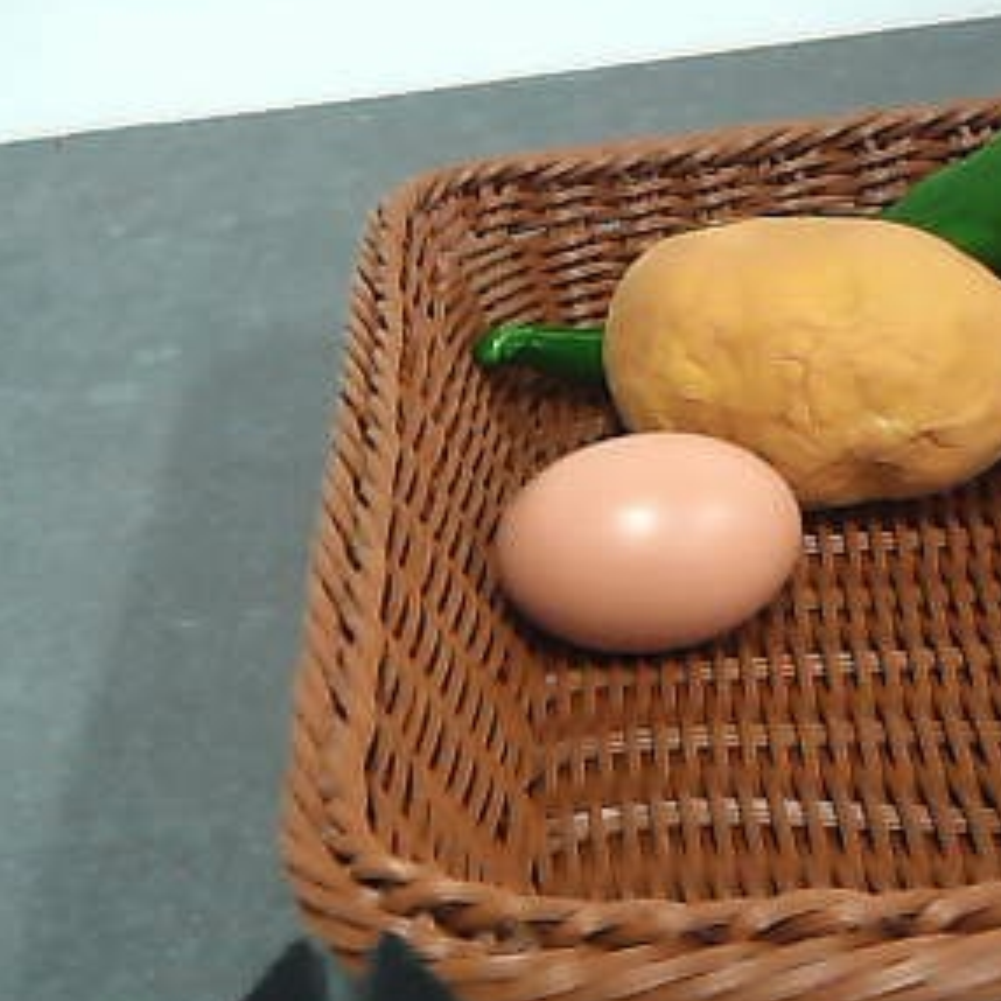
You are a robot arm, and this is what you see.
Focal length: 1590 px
Would the pale pink-orange fruit at (645,537) go between two walls 3 inches apart?
A: Yes
B: No
-> A
Which lies at a shorter distance from the camera: the orange round fruit at (838,351) or the wicker basket?
A: the wicker basket
B: the orange round fruit
-> A
What's the overall length of the pale pink-orange fruit at (645,537)?
A: 3.9 inches
B: 2.4 inches
-> B
Camera distance of the pale pink-orange fruit at (645,537)?
A: 3.9 inches
B: 5.6 inches
C: 11.8 inches
D: 8.2 inches
-> C
